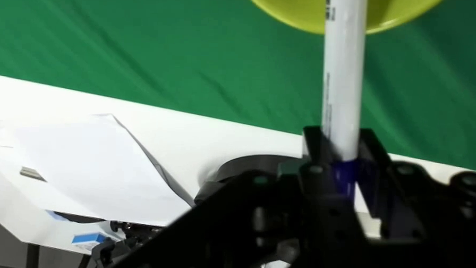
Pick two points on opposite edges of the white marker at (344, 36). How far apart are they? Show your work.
Actual span: about 1.4 cm
Endpoints: (325, 36), (364, 38)
Span in the image = sqrt((364 - 325)^2 + (38 - 36)^2) = 39 px
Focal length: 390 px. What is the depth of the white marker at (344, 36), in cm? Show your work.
Depth = focal length * actual span / span in the image = 390 * 1.4 / 39 = 14.0 cm
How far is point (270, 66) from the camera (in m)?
0.32
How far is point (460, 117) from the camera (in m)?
0.33
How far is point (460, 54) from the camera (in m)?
0.28
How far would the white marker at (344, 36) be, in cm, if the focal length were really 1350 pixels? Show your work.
Depth = focal length * actual span / span in the image = 1350 * 1.4 / 39 = 48.5 cm
